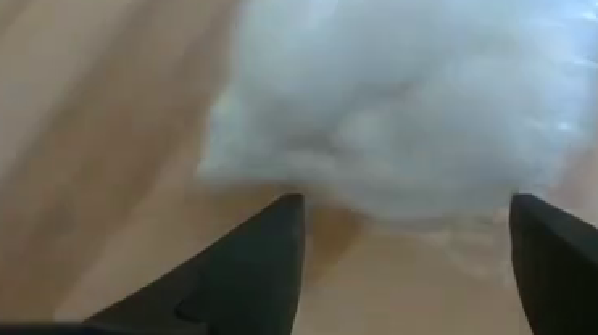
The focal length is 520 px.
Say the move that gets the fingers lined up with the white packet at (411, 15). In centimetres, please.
left: 0.1; up: 3.8

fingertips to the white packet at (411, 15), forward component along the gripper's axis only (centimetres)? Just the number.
1.7

